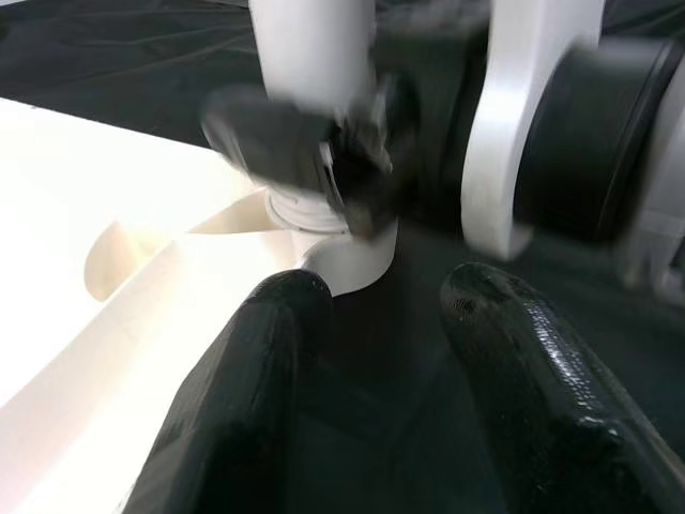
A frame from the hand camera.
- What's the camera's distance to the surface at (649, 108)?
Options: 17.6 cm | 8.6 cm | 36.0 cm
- 8.6 cm
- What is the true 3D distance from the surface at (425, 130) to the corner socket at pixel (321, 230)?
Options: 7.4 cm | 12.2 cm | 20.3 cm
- 7.4 cm
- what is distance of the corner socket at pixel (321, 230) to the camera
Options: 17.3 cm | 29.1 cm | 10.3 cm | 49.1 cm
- 17.3 cm
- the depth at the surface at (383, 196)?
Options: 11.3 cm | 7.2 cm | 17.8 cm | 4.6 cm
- 11.3 cm
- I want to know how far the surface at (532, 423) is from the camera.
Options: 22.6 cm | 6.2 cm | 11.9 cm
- 6.2 cm
